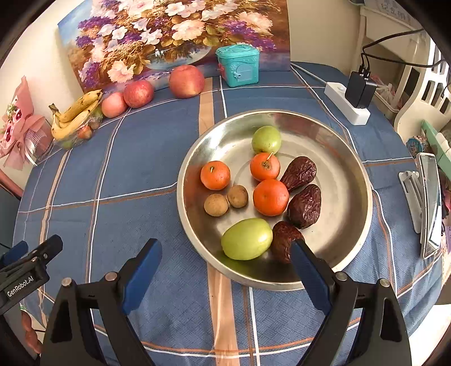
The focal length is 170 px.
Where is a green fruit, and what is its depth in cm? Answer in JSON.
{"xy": [248, 239], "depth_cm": 15.1}
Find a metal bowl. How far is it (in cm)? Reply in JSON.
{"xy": [338, 234], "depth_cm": 16.2}
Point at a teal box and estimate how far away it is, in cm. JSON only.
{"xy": [238, 60], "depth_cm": 26.3}
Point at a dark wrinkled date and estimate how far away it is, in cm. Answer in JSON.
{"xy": [304, 207], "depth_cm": 16.0}
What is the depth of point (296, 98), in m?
0.277
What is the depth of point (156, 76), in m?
0.342
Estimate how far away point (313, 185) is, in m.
0.178
